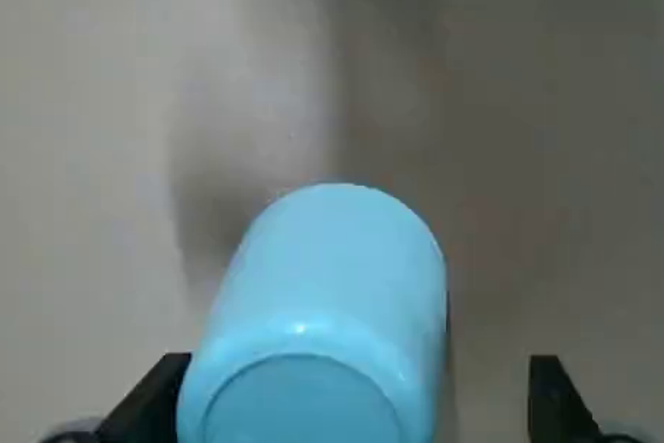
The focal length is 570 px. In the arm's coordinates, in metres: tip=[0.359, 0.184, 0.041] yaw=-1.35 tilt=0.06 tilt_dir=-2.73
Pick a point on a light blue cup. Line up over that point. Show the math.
Light blue cup: at (307, 415)
Going straight down, the gripper lands at: (366, 366)
Error right in the picture ≈ -0.010 m
Error up in the picture ≈ 0.009 m (as if seen from straight overhead; perspective puts the point's pixel below the landing spot)
Picture right, in the arm's axes = (cos(yaw), sin(yaw)) = (cos(-1.35), sin(-1.35)) = (0.219, -0.976)
Picture up, in the arm's axes = (-sin(yaw), cos(yaw)) = (0.976, 0.219)
Move = error right × picture right + error up × picture up = -0.010 × (0.219, -0.976) + 0.009 × (0.976, 0.219) = (0.007, 0.012) m
Target = tip + move = (0.359, 0.184) + (0.007, 0.012) = (0.366, 0.196) m
Distance to move = √(0.007² + 0.012²) = 0.014 m
Lined up before moving (within 0.02 m)? 0.014 < 0.02, so yes
